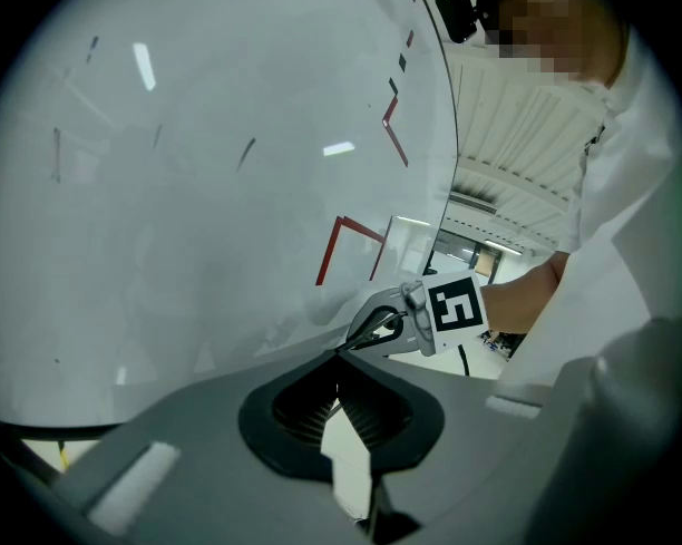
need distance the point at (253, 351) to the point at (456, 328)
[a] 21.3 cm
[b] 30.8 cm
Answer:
a
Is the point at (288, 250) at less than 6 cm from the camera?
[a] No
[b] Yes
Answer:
a
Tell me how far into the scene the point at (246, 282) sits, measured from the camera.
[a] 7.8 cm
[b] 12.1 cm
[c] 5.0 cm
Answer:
b
